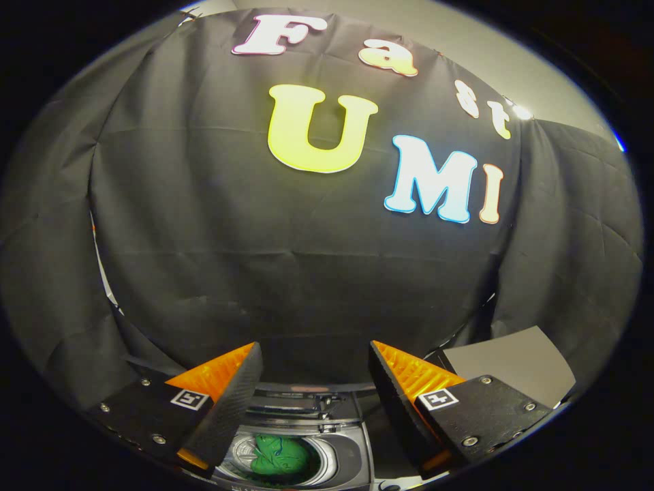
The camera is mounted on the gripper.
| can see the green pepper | False. |
